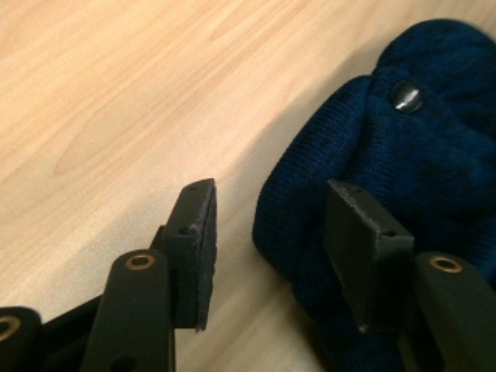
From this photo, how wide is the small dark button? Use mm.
approx. 10 mm
